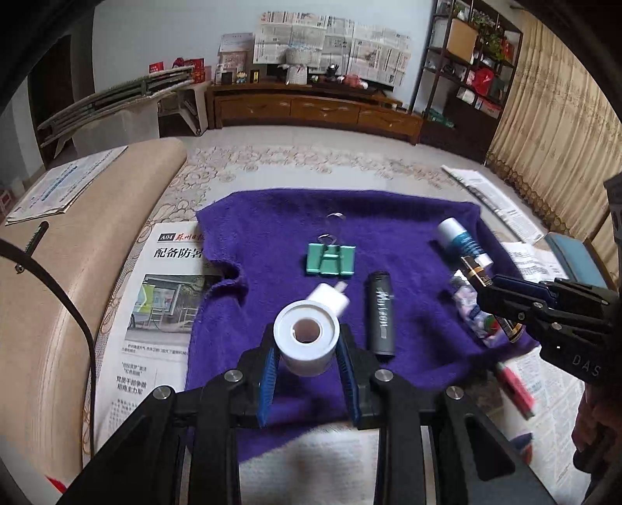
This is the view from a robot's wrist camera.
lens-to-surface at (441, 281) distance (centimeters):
22.4
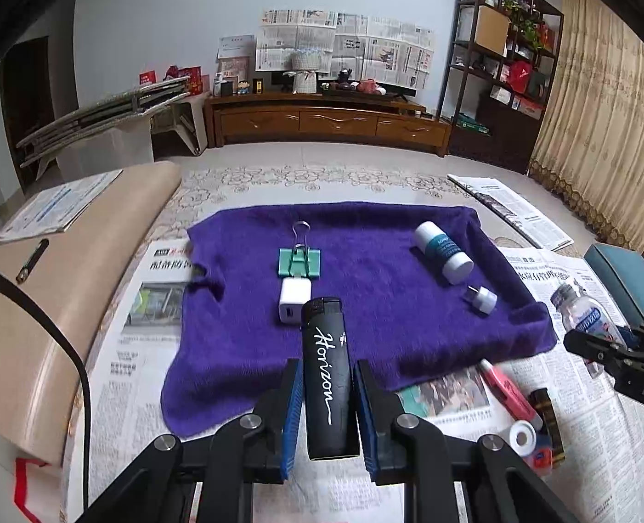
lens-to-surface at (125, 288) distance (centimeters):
26.4
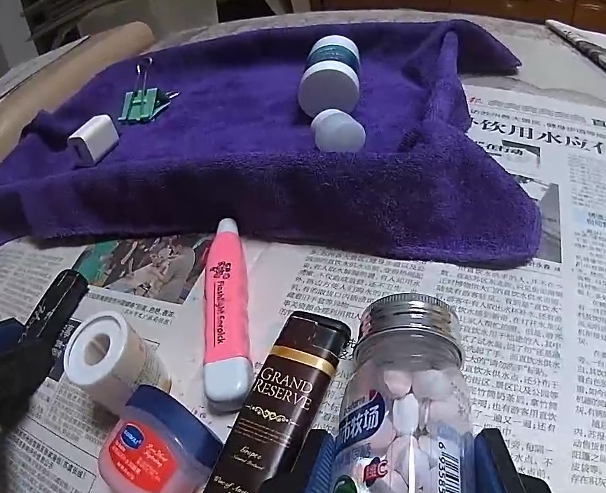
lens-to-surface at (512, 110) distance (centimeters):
25.1
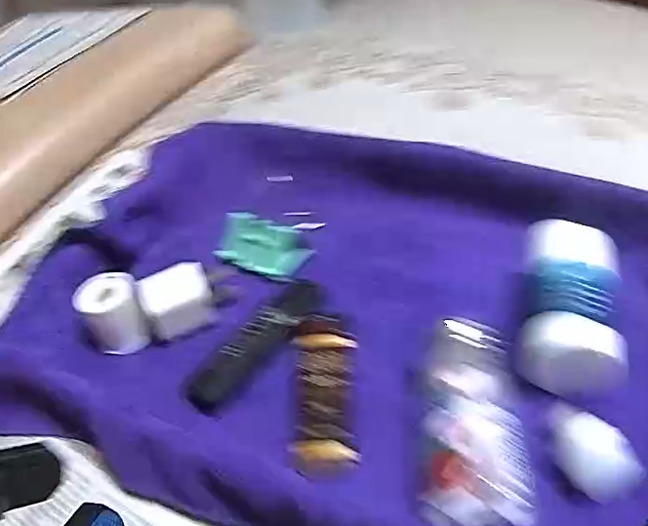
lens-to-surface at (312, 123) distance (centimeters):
44.5
